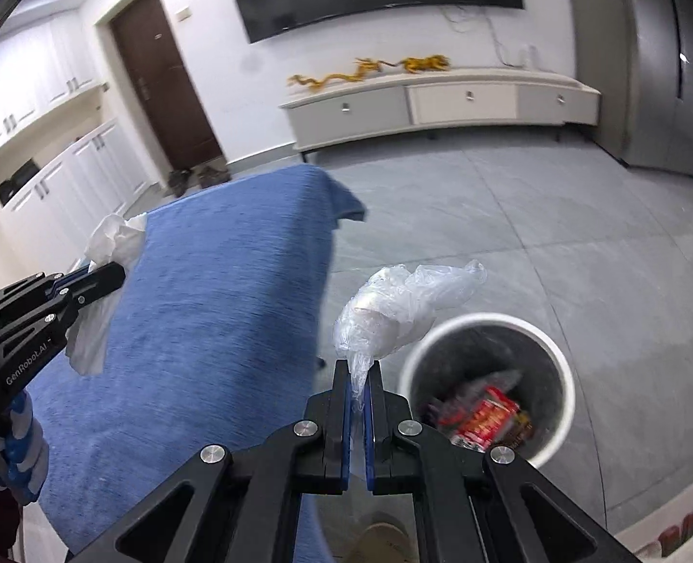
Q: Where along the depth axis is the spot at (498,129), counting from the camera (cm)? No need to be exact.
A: 147 centimetres.
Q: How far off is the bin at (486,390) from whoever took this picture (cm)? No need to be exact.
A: 42 centimetres.
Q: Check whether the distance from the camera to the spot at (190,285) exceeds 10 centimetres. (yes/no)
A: Yes.
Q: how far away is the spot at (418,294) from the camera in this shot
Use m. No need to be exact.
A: 0.12 metres.
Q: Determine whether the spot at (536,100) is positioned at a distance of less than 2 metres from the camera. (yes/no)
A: Yes.
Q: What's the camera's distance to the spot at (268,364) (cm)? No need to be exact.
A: 24 centimetres.
